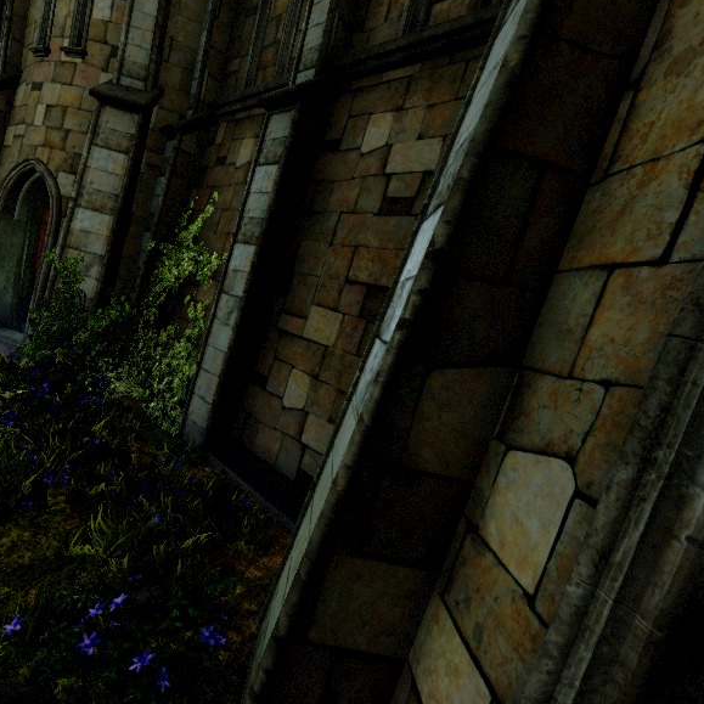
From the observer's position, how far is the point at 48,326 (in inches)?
269

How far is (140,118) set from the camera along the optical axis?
7235mm

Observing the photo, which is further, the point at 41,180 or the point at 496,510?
the point at 41,180

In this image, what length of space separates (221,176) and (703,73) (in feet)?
24.0

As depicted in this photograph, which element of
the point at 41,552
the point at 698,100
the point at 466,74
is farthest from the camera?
the point at 466,74

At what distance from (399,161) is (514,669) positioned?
4748mm

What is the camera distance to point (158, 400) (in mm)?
6506

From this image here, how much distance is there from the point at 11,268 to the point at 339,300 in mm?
8533

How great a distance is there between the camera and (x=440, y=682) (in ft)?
6.04

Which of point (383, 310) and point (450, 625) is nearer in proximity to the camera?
point (450, 625)

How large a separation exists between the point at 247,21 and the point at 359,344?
7.26m

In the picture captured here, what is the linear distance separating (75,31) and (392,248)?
855 centimetres

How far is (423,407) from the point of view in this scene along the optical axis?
1966 mm

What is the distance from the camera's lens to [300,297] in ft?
17.6

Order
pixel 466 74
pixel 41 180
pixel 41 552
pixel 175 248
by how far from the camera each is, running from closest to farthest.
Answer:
pixel 41 552 < pixel 466 74 < pixel 175 248 < pixel 41 180

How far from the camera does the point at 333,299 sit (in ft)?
16.3

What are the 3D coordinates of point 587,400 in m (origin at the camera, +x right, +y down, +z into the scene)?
(0.91, 0.19, 1.53)

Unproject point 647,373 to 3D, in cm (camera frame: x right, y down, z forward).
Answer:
(100, 7, 134)

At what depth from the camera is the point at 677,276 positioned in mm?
1339

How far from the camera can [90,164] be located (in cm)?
716

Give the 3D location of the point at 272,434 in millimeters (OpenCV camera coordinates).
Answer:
(-1077, 1117, 5243)

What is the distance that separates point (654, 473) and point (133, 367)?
8.14 meters

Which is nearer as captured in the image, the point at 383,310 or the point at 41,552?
the point at 383,310
